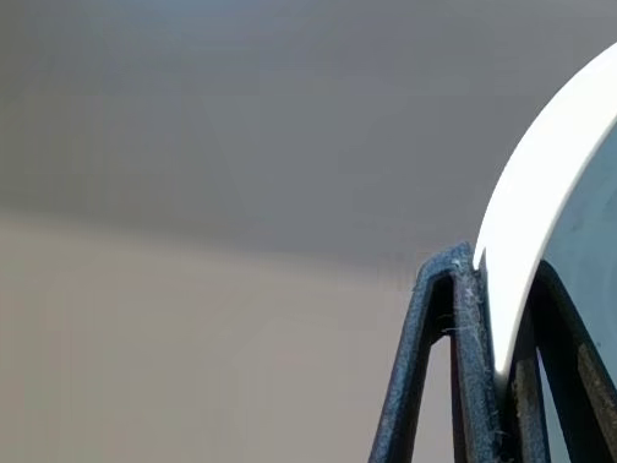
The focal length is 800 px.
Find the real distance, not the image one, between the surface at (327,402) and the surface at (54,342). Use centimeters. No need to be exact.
7 cm.
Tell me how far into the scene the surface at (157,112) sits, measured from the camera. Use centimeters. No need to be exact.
28 cm.
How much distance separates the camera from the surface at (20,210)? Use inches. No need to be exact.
9 in.
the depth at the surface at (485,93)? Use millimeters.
344 mm.
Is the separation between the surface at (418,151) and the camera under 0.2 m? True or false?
False.
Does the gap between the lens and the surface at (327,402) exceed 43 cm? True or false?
False.
